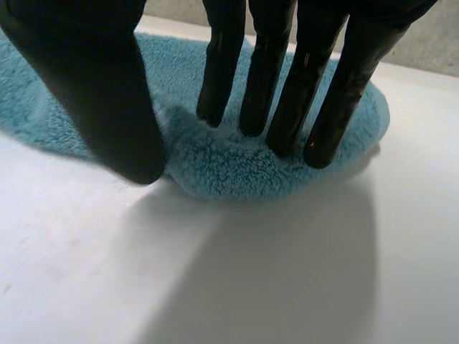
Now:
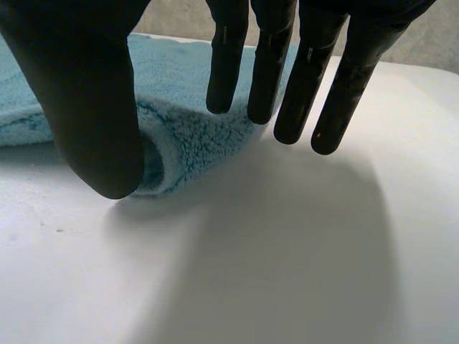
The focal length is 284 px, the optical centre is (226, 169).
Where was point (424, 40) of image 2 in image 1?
out of view
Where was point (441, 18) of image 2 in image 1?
out of view
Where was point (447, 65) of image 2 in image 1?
out of view
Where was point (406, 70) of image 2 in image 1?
out of view
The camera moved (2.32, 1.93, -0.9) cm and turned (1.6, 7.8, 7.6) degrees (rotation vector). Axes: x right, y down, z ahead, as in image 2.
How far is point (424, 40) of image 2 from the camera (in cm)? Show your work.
Same point in image 1: out of view, so can't triangulate
Depth: about 53.4 cm
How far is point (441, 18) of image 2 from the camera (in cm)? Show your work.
Same point in image 1: out of view, so can't triangulate
Depth: about 51.2 cm
